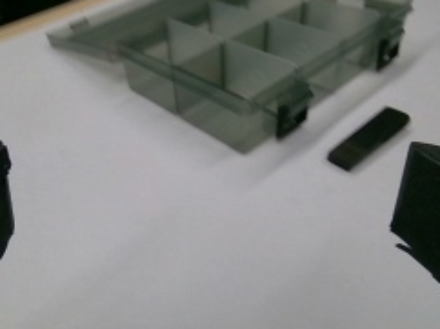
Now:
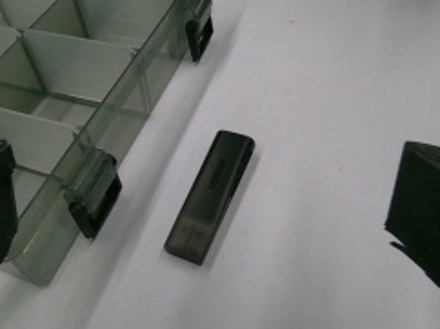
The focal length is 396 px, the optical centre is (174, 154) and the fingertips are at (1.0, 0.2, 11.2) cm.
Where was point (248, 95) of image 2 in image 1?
[413, 98]
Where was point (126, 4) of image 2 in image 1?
[338, 20]
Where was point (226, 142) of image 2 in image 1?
[389, 115]
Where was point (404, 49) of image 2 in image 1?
out of view
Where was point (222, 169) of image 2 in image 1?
[381, 126]
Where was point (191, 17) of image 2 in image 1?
[386, 36]
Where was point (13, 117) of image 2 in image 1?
[256, 55]
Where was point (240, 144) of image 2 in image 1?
[400, 118]
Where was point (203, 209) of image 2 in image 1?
[362, 142]
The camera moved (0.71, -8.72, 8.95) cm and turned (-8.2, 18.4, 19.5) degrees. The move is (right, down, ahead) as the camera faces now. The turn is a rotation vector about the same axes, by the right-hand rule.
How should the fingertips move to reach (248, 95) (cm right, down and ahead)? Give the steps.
Same point in image 1: (413, 98)
Lens distortion: small
With the camera's turn undone = (413, 98) rotated by (8.2, -18.4, -19.5) degrees = (234, -2)
Shift in y = -2 − 95 = -97 px
Pixels from centre = -2 − 154 = -156 px
Depth = (focal length × move down − pixels from centre × move ahead) / shift = (396 × (-8.72) − (-156) × 8.95) / (-97) = (-3453.12 − (-1396.2)) / (-97) = -2056.92 / (-97) = 21.2 cm
Right of the camera = (x − centre x) × depth / focal length = (248 − 174) × 21.2 / 396 = 4.0 cm
Down from the camera = (y − centre y) × depth / focal length = (95 − 154) × 21.2 / 396 = -3.2 cm
From the fingertips = (right, down, depth) − fingertips = (4.0, -3.2, 21.2) − (1.0, 0.2, 11.2) = (3.0, -3.4, 10.0) cm
Would the fingertips close on that exact spot? no
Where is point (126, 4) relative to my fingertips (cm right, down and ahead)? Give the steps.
Same point in image 1: (338, 20)
Lens distortion: small
With the camera's turn undone = (338, 20) rotated by (8.2, -18.4, -19.5) degrees = (148, -63)
Shift in y = -63 − 4 = -67 px
Pixels from centre = -63 − 154 = -217 px
Depth = (focal length × move down − pixels from centre × move ahead) / shift = (396 × (-8.72) − (-217) × 8.95) / (-67) = (-3453.12 − (-1942.15)) / (-67) = -1510.97 / (-67) = 22.6 cm
Right of the camera = (x − centre x) × depth / focal length = (126 − 174) × 22.6 / 396 = -2.7 cm
Down from the camera = (y − centre y) × depth / focal length = (4 − 154) × 22.6 / 396 = -8.6 cm
From the fingertips = (right, down, depth) − fingertips = (-2.7, -8.6, 22.6) − (1.0, 0.2, 11.2) = (-3.7, -8.8, 11.4) cm
Would the fingertips close on that exact spot? no
